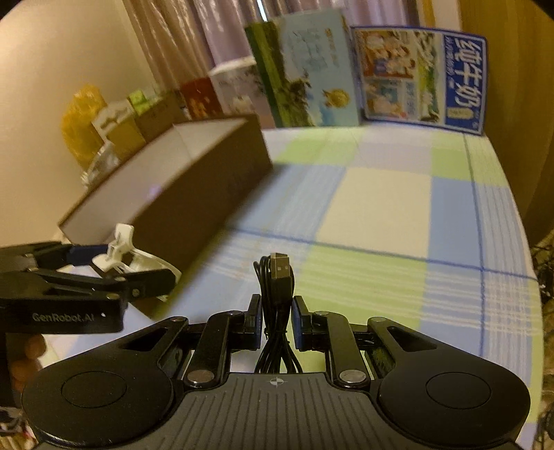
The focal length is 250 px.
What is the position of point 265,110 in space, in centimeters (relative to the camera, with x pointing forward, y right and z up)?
(56.2, -2.8, 30.6)

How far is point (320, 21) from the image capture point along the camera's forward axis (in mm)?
350

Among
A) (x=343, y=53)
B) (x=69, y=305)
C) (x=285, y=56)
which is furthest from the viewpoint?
(x=285, y=56)

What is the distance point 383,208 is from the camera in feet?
1.112

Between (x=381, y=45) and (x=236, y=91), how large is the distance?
0.346 meters

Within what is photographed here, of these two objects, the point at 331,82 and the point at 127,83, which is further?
the point at 127,83

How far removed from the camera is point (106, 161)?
1029 mm

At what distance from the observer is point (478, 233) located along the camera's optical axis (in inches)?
10.47

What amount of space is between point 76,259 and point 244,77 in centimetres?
51.6

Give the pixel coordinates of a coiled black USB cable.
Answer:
(277, 301)

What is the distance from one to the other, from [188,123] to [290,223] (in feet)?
1.081

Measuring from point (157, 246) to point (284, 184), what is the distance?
233 millimetres

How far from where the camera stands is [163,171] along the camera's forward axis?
529 mm

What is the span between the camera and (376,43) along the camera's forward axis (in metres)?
0.372

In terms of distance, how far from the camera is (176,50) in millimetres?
1361

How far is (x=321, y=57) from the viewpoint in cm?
41.3

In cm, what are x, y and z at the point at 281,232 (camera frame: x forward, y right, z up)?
(36.0, 0.6, 1.0)

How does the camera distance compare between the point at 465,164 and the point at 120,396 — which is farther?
the point at 465,164
